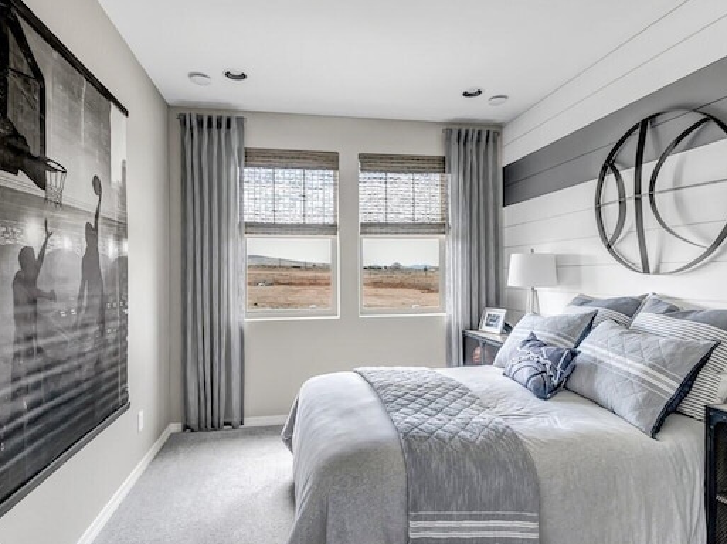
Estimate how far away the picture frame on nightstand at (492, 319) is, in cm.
374.6
